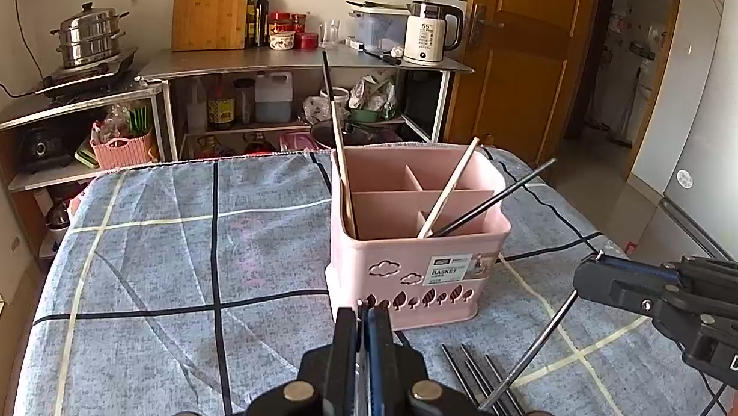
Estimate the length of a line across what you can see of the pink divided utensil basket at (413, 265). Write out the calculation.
Actual size ≈ 17.3 cm
Edge pixels: (418, 328), (419, 147)
Size in the image = √((419 − 418)² + (328 − 147)²) = 181 px
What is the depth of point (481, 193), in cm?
32.6
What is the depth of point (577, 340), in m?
0.333
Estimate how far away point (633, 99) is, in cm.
306.7
